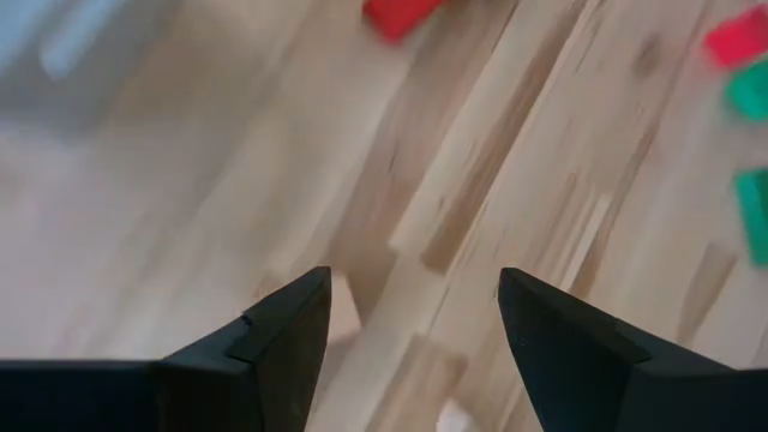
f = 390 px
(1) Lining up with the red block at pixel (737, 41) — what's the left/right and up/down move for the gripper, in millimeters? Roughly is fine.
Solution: Right 255 mm; up 83 mm
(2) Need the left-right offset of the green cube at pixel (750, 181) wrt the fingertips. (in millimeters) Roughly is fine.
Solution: Right 276 mm
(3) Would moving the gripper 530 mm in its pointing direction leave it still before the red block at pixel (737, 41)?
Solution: No
